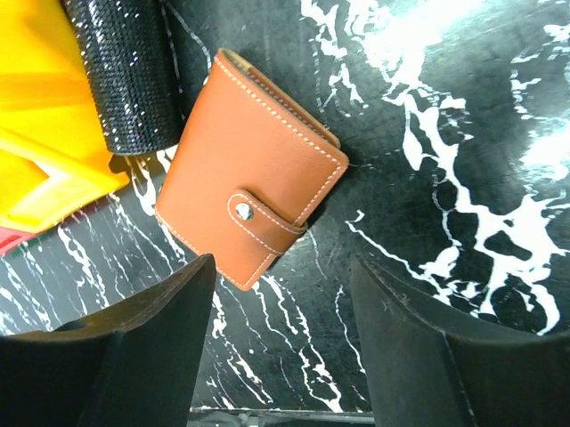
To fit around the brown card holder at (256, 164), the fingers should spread 8 centimeters.
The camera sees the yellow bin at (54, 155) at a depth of 17 centimeters.
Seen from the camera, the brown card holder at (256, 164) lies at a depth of 16 centimeters.
